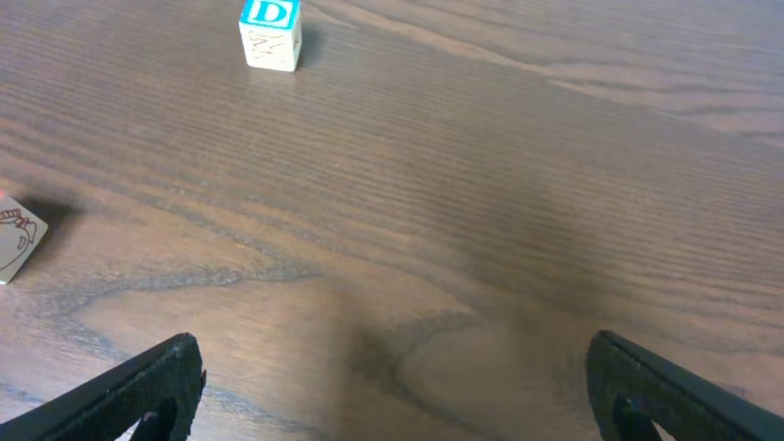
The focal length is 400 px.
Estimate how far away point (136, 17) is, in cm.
25.2
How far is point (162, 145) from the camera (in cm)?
21.2
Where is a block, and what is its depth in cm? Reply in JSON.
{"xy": [271, 23], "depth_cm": 22.2}
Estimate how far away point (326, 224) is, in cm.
20.3
